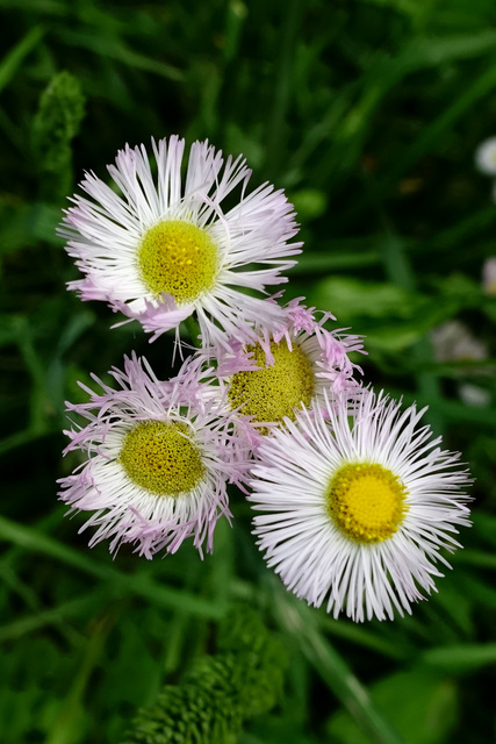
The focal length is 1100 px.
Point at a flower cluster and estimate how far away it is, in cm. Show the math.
Position in the image: (244, 394)
Opposite edges: (94, 174), (390, 617)
Span in the image = sqrt((390 - 94)^2 + (617 - 174)^2) = 533 px
Actual span: about 5.1 cm
Depth = focal length * actual span / span in the image = 1100 * 5.1 / 533 = 10.5 cm
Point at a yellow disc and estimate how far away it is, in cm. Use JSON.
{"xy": [273, 384], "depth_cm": 10.5}
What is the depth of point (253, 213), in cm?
10.2
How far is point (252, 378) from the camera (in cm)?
10.5
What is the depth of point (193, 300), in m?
0.10
